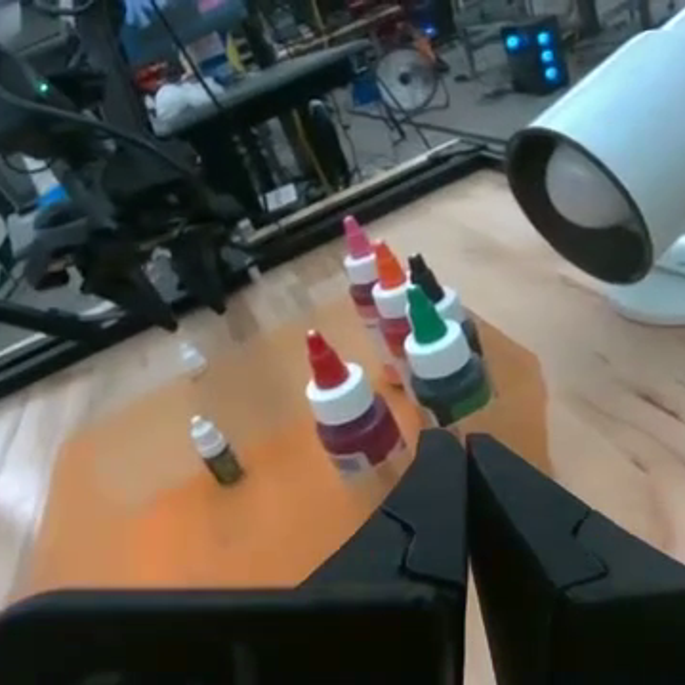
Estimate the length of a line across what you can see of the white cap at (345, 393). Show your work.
Real size ≈ 2.7 cm
Edges: (313, 409), (370, 382)
Apparent size = √((370 - 313)² + (409 - 382)²) = 63 px
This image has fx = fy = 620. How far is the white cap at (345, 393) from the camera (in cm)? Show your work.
Distance = focal length × real size / apparent size = 620 × 2.7 / 63 = 26.6 cm
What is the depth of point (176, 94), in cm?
120.4
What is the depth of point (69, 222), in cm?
46.2
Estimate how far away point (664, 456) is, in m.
0.30
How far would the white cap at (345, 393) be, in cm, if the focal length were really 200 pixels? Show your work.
Distance = focal length × real size / apparent size = 200 × 2.7 / 63 = 8.6 cm
